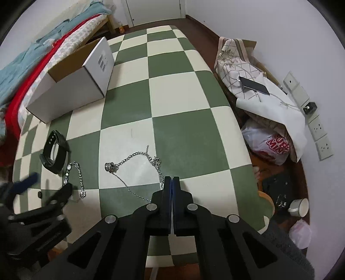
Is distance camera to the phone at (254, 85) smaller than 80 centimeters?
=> yes
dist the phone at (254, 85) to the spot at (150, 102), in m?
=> 0.540 meters
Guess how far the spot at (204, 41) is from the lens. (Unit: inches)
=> 39.1 inches
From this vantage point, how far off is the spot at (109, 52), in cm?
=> 19.2 centimeters
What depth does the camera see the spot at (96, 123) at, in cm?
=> 16.9 centimeters
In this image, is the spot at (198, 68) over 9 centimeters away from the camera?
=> yes
